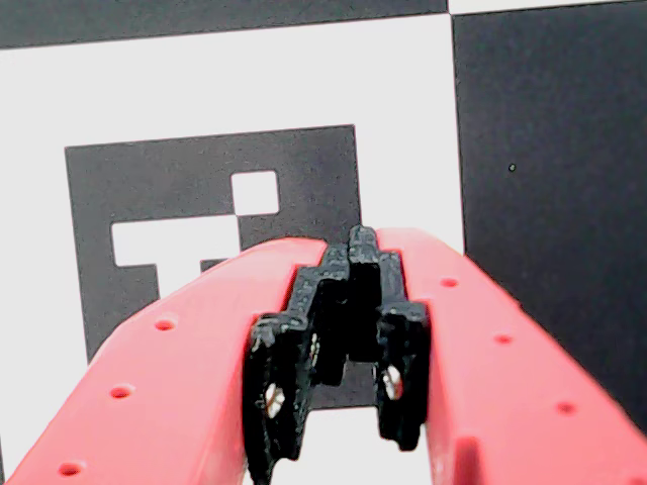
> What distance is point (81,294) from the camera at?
9 centimetres.
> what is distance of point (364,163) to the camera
9 centimetres.
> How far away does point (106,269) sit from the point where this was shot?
9 centimetres.
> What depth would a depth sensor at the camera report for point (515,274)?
9 centimetres.
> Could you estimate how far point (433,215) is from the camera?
9 centimetres.
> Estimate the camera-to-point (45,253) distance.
9 centimetres.
